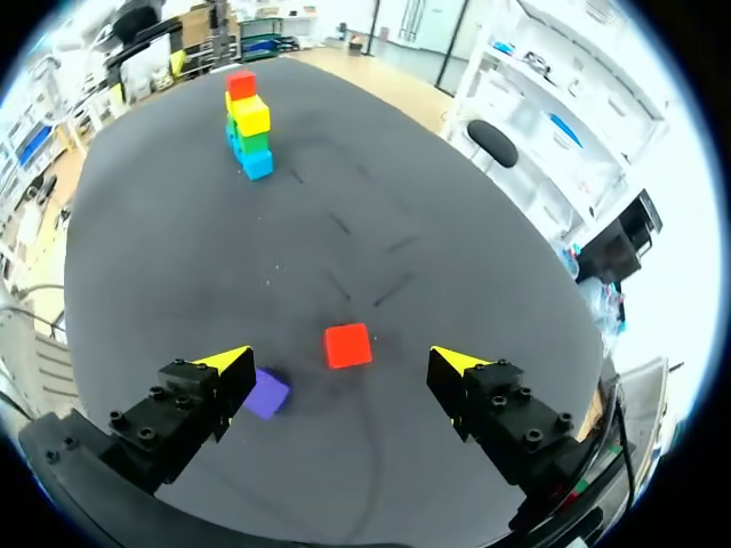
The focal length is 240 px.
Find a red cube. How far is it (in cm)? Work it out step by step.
Pixel: (346, 341)
Opposite edges: (326, 349), (369, 343)
Size in the image = √((369 - 326)² + (349 - 343)²) = 43 px
True size ≈ 3.2 cm
Depth = focal length × true size / size in the image = 240 × 3.2 / 43 = 17.9 cm
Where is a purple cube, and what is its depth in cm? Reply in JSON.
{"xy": [267, 396], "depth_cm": 14.1}
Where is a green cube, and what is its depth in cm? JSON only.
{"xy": [255, 143], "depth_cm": 23.6}
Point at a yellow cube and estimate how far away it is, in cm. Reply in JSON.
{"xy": [249, 113], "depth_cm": 20.0}
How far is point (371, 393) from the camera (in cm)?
18.1
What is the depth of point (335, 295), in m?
0.217
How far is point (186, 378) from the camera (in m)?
0.058
